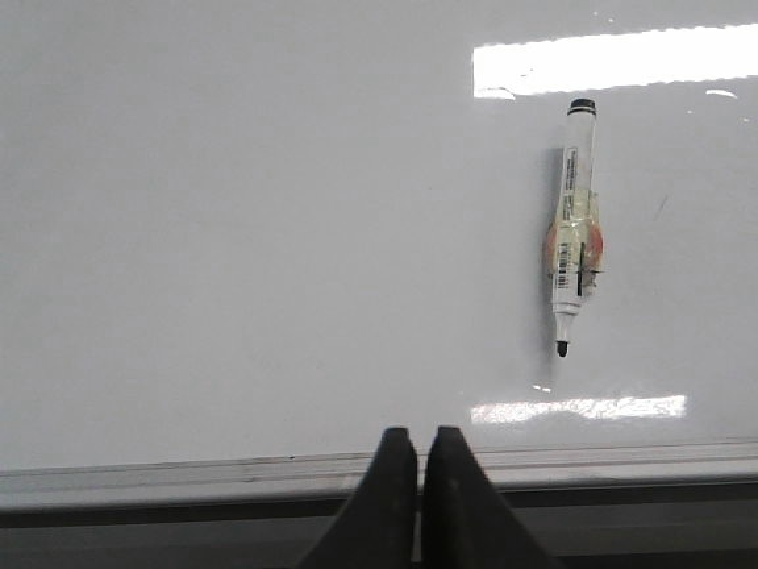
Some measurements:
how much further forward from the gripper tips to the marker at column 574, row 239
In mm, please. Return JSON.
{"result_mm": 223}

